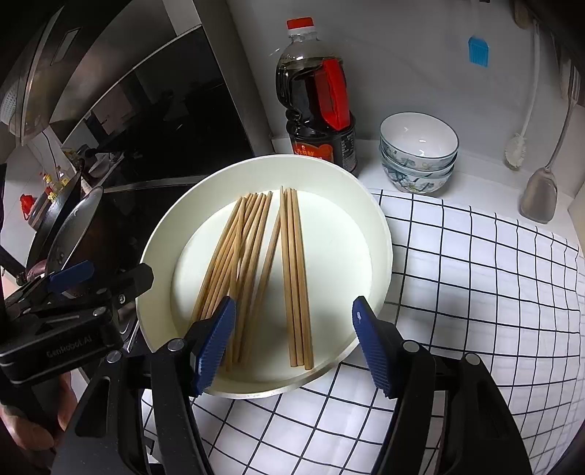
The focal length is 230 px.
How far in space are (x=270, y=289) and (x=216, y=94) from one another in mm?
288

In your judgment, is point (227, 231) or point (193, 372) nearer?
point (193, 372)

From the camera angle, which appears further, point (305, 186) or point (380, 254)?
point (305, 186)

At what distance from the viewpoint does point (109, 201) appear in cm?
27.2

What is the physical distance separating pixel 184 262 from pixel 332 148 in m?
0.259

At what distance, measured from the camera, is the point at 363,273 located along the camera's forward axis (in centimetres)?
23.3

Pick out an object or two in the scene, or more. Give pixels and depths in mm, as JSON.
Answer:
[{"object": "white dish", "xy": [377, 234], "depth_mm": 211}, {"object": "checked cloth", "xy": [475, 292], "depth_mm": 207}]

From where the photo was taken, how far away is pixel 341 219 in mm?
275

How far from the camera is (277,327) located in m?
0.222

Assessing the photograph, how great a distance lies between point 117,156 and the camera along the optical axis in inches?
31.42

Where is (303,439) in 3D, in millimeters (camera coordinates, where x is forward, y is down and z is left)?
(169, 193, -10)

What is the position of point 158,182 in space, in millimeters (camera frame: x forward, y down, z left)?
(490, -173, 351)

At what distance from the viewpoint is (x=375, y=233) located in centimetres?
21.6

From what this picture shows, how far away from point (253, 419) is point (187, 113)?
1.476 feet

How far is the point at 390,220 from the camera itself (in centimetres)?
28.0

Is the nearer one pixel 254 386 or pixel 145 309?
pixel 254 386

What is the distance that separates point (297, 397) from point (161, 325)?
0.569ft

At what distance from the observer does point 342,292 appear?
229 millimetres
